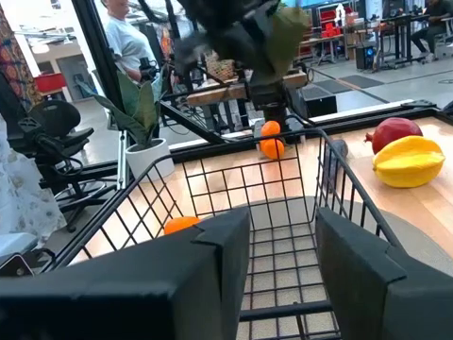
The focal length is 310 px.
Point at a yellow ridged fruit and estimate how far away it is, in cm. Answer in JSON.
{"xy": [410, 161], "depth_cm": 43.4}
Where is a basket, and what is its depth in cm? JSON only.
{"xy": [302, 313], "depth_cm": 15.7}
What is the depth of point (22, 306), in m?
0.037
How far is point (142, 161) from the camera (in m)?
0.692
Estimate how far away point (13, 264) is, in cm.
37.7
